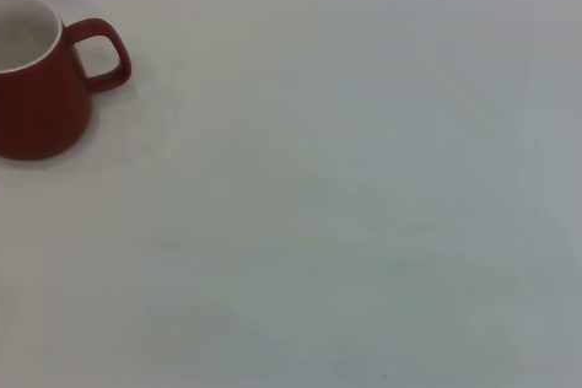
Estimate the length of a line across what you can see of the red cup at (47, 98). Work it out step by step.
True size ≈ 10.4 cm
Edge pixels: (47, 5), (47, 156)
Size in the image = 156 - 5 = 151 px
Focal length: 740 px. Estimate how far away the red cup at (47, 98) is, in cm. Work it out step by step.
Depth = focal length * true size / size in the image = 740 * 10.4 / 151 = 51.0 cm
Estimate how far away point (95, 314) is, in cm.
50.0
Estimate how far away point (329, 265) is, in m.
0.532
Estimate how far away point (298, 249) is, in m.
0.536
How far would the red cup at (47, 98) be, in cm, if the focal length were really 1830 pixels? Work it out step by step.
Depth = focal length * true size / size in the image = 1830 * 10.4 / 151 = 126.0 cm
